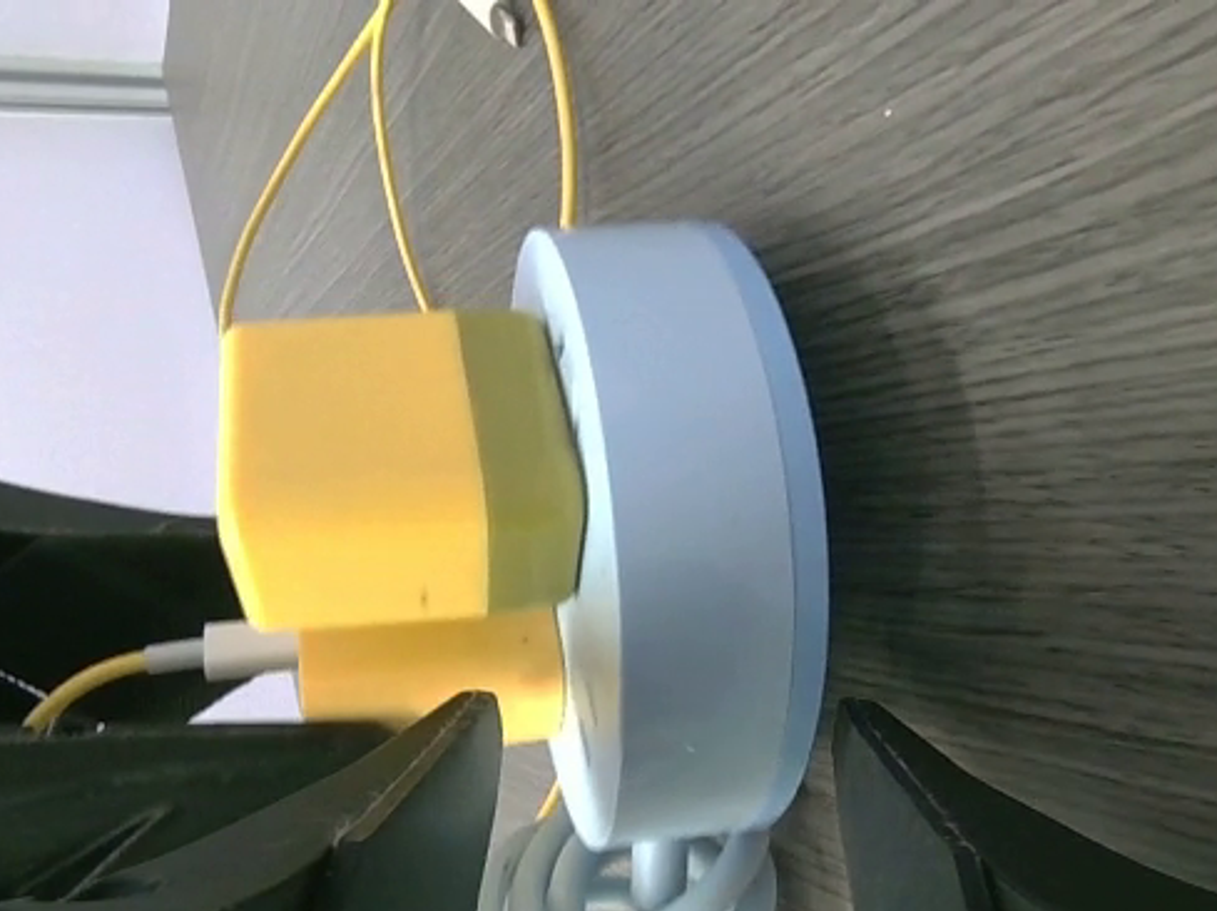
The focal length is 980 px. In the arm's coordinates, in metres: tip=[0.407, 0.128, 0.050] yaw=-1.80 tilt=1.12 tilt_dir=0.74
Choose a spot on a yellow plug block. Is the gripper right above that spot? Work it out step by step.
Yellow plug block: pixel (396, 459)
Where the gripper would land: (662, 713)
Offset right in the image ≈ -0.005 m
Offset up in the image ≈ 0.042 m
Image right, in the arm's axes = (cos(yaw), sin(yaw)) = (cos(-1.80), sin(-1.80)) = (-0.227, -0.974)
Image up, in the arm's axes = (-sin(yaw), cos(yaw)) = (0.974, -0.227)
Move = offset right · image right + offset up · image up = -0.005 · (-0.227, -0.974) + 0.042 · (0.974, -0.227) = (0.042, -0.005) m
New position = tip + move = (0.407, 0.128) + (0.042, -0.005) = (0.449, 0.123) m
Distance to move = √(0.042² + (-0.005)²) = 0.042 m
Lined up (within 0.02 m)? 0.042 ≥ 0.02, so no
